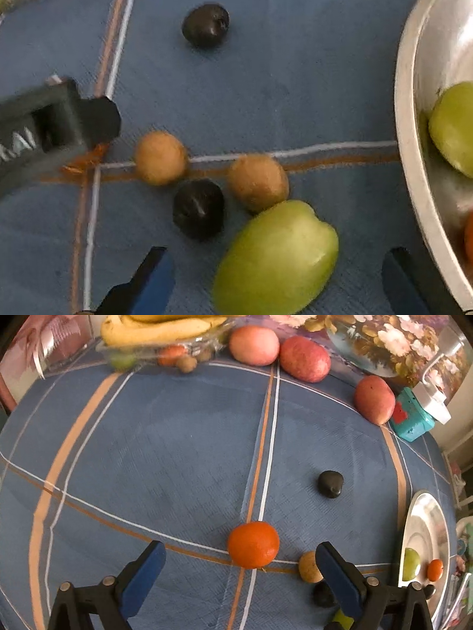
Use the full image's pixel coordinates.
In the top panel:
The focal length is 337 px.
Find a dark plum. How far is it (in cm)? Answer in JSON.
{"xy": [199, 208], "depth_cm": 13.3}
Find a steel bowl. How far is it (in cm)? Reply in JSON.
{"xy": [409, 94], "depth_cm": 11.8}
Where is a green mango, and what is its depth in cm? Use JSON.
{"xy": [276, 262], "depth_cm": 10.8}
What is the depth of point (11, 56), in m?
0.220
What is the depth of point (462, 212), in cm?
12.7
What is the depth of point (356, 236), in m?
0.136
